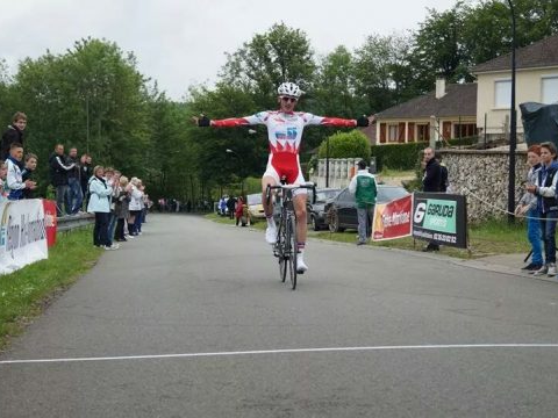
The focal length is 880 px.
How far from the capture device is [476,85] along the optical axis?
79.3 meters

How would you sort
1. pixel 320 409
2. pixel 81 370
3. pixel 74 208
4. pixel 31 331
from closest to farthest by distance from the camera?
pixel 320 409 < pixel 81 370 < pixel 31 331 < pixel 74 208

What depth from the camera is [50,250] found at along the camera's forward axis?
17542 millimetres

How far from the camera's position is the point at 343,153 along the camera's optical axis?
6429 centimetres

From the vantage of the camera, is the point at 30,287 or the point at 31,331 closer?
the point at 31,331

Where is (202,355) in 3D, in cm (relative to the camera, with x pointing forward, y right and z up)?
(665, -58, -111)

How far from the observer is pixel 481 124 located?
58.4 meters

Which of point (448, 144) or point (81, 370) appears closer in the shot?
point (81, 370)

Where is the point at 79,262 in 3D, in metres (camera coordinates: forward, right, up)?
(15.62, -3.55, -0.96)

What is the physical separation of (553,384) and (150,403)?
100 inches

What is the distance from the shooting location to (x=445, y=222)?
17965mm

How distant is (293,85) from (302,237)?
1992 mm

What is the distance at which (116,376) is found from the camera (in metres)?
6.00

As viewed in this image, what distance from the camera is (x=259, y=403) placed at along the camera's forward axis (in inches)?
206

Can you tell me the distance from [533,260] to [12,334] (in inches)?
335

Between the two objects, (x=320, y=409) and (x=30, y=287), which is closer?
(x=320, y=409)

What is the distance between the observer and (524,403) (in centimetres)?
517

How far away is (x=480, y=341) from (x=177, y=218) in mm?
58171

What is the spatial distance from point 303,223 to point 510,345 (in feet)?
15.3

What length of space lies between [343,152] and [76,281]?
5265 cm

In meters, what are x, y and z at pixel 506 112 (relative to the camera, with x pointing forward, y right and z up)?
(56.68, 14.62, 6.24)

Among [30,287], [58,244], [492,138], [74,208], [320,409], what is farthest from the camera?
[492,138]

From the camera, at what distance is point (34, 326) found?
325 inches
